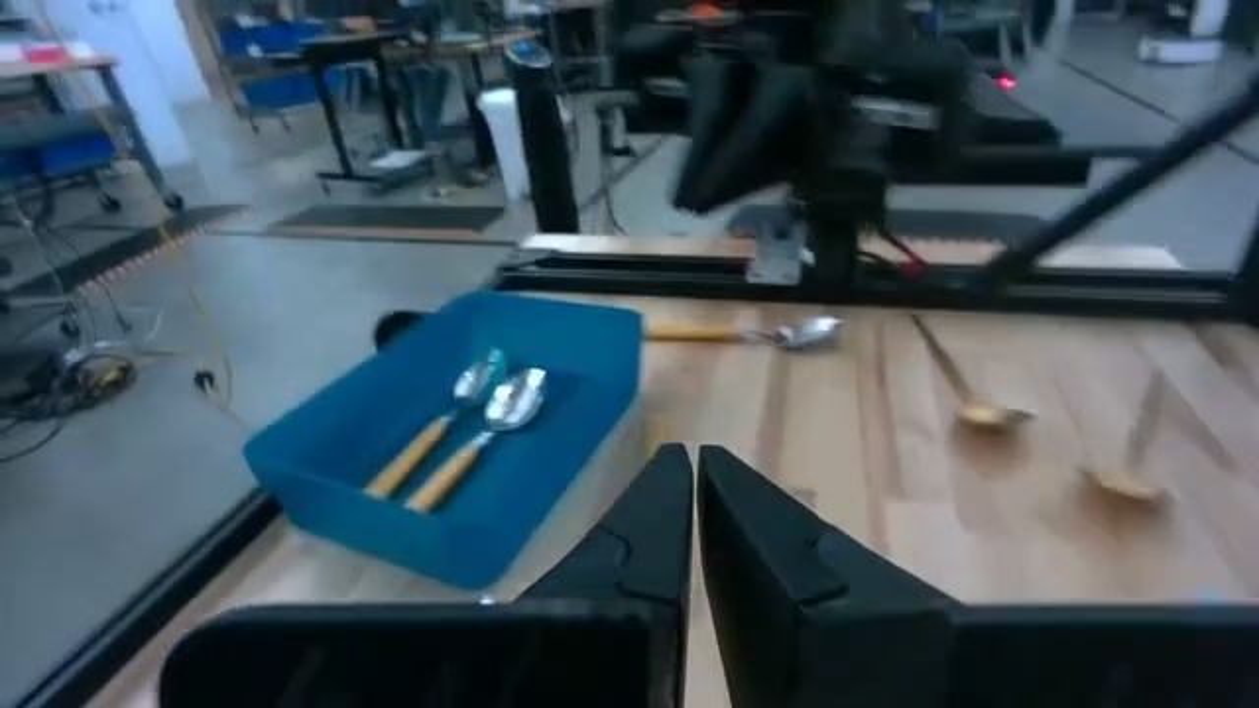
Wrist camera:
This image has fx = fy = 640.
Which side of the orange handle at (390,478) is the inner side, facing the gold spoon at (986,415), in the image, right or left?
right
Suppose a robot must pull the gold spoon at (986,415), not push it, so it ends up further off-centre in the image. Which side of the gold spoon at (986,415) should the gripper hold, right or left?
right
